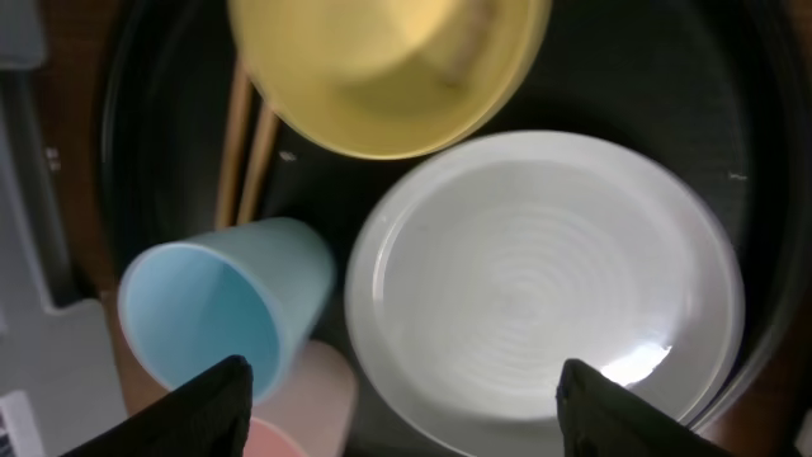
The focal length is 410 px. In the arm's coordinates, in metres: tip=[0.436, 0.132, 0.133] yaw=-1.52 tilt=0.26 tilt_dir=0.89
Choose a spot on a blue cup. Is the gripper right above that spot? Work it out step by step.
Blue cup: pixel (223, 292)
Spot straight below the gripper: (451, 231)
Offset right in the image ≈ -0.119 m
Offset up in the image ≈ -0.033 m
Image right, in the arm's axes = (cos(yaw), sin(yaw)) = (cos(-1.52), sin(-1.52)) = (0.051, -0.999)
Image up, in the arm's axes = (-sin(yaw), cos(yaw)) = (0.999, 0.051)
Move = offset right * image right + offset up * image up = -0.119 * (0.051, -0.999) + (-0.033) * (0.999, 0.051) = (-0.039, 0.117) m
New position = tip + move = (0.436, 0.132) + (-0.039, 0.117) = (0.397, 0.249) m
Distance to move = sqrt((-0.039)^2 + 0.117^2) = 0.123 m
Lined up (within 0.02 m)? 0.123 >= 0.02, so no
